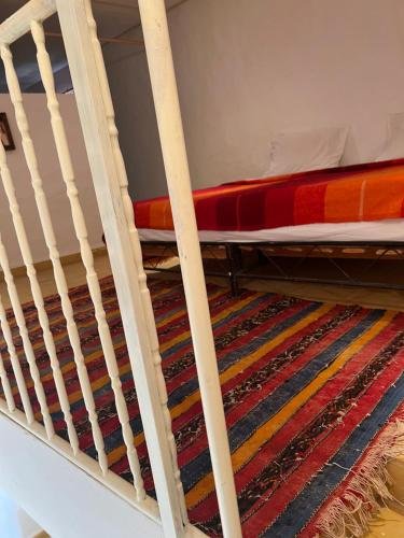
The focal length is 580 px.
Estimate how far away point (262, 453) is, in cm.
190.9
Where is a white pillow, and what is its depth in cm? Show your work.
Location: (307, 151)
Opposite edges: (269, 160), (346, 139)
Size in pixels = √((346 − 269)² + (160 − 139)²) = 80 px
Physical size ≈ 52.9 cm
Depth = focal length × physical size / size in pixels = 580 × 52.9 / 80 = 383.5 cm
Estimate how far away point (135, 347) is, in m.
1.559
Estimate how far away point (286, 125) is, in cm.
411.6
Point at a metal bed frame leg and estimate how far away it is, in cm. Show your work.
Location: (234, 266)
Opposite edges: (233, 243), (235, 296)
Size in pixels = √((235 − 233)² + (296 − 243)²) = 53 px
Physical size ≈ 27.5 cm
Depth = focal length × physical size / size in pixels = 580 × 27.5 / 53 = 300.9 cm
